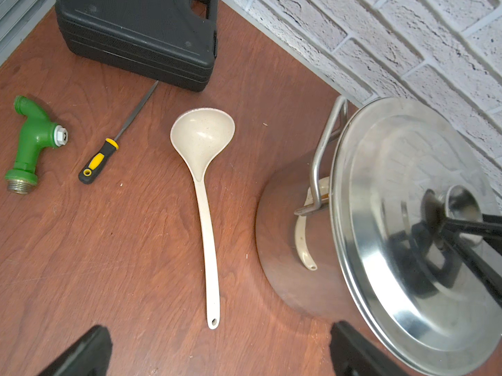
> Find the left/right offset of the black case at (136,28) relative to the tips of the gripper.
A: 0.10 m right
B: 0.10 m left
B
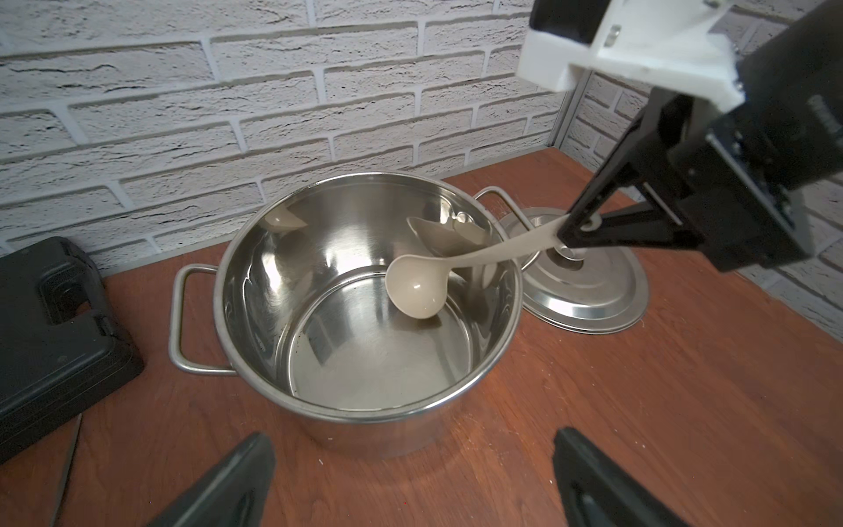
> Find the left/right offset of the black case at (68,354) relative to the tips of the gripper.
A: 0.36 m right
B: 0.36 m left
B
